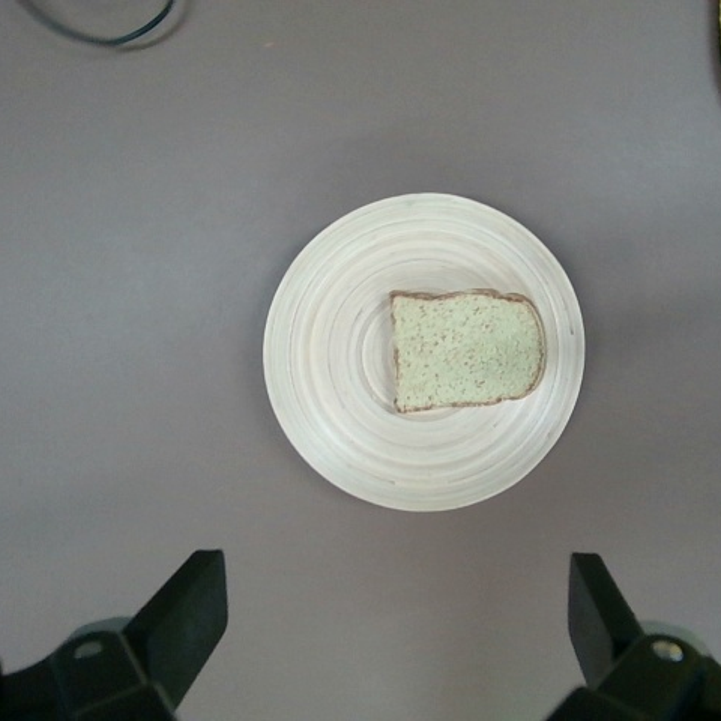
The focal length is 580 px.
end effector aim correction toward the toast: right by 0.04 metres, up by 0.04 metres
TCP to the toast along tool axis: 0.40 metres
